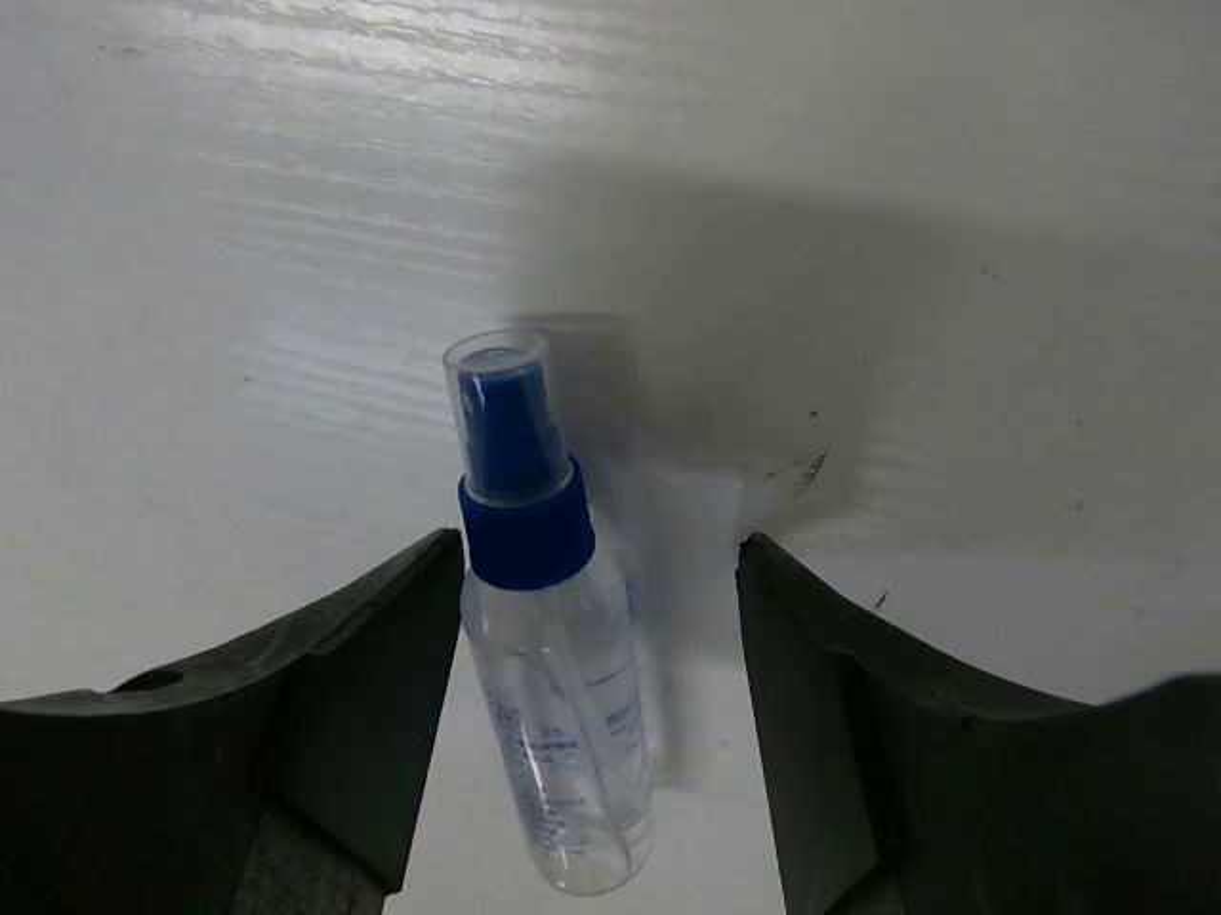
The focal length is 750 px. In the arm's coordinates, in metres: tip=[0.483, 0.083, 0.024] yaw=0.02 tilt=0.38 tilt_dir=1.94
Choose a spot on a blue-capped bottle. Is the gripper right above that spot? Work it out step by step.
Blue-capped bottle: pixel (544, 595)
Where the gripper would land: (597, 548)
Error right in the picture ≈ -0.005 m
Error up in the picture ≈ 0.004 m
Picture right, in the arm's axes = (cos(yaw), sin(yaw)) = (cos(0.02), sin(0.02)) = (1.000, 0.020)
Picture up, in the arm's axes = (-sin(yaw), cos(yaw)) = (-0.020, 1.000)
Move = error right × picture right + error up × picture up = -0.005 × (1.000, 0.020) + 0.004 × (-0.020, 1.000) = (-0.005, 0.004) m
Target = tip + move = (0.483, 0.083) + (-0.005, 0.004) = (0.478, 0.087) m
Distance to move = √((-0.005)² + 0.004²) = 0.006 m
Lined up (within 0.02 m)? 0.006 < 0.02, so yes
